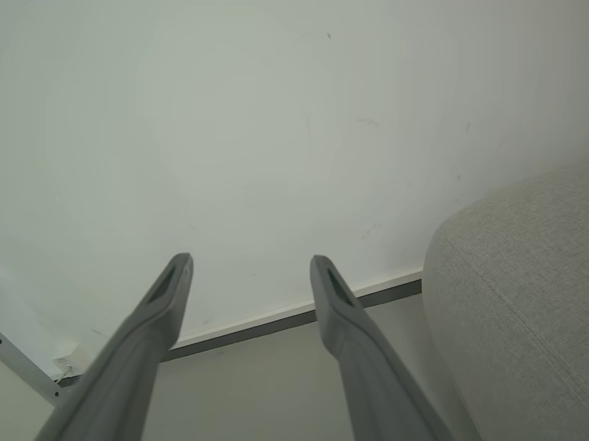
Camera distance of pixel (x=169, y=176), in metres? Approx. 0.620 metres
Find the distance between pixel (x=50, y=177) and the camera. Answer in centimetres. Approx. 61.4 centimetres
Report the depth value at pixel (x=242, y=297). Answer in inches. Approx. 30.1 inches
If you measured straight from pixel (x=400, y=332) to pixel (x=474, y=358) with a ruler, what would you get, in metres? Approx. 0.390 metres
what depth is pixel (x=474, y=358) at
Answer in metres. Approx. 0.312 metres
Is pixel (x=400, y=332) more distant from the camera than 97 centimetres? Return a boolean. False
